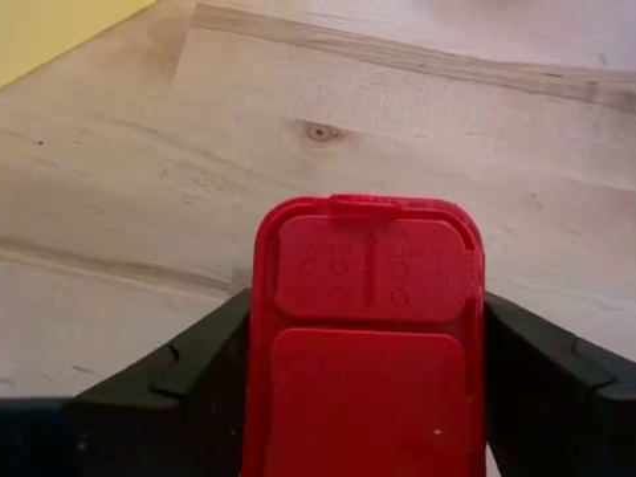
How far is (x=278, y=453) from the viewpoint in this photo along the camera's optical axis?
0.08m

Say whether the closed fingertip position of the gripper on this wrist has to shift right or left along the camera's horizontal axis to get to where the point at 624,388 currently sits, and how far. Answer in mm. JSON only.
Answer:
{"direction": "right", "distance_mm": 29}

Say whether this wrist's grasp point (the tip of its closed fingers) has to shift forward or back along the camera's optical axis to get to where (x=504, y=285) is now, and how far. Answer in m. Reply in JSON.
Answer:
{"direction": "forward", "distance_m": 0.056}

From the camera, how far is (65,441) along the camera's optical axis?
37mm

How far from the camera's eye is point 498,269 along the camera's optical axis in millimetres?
166

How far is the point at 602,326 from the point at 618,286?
0.02 metres

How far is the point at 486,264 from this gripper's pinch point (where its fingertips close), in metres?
0.08

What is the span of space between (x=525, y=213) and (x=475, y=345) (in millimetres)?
103

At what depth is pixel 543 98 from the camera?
6.98 inches

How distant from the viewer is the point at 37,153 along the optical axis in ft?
0.59

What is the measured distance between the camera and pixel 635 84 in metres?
0.18

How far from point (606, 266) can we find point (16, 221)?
23.5cm

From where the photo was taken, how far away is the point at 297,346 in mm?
85

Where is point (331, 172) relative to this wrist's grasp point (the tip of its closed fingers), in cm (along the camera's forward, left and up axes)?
(6.6, 0.7, 4.5)

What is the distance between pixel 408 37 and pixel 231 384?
0.16 meters

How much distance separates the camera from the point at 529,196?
0.17 meters

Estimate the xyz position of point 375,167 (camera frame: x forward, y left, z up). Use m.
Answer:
(0.175, -0.023, 0.029)

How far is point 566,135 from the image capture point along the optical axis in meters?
0.17

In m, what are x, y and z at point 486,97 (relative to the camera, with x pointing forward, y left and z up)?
(0.178, -0.070, 0.059)

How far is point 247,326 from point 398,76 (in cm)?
13.6

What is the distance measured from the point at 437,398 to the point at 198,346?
0.05m

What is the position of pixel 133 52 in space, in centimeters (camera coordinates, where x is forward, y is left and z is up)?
(18.7, 8.0, 8.0)
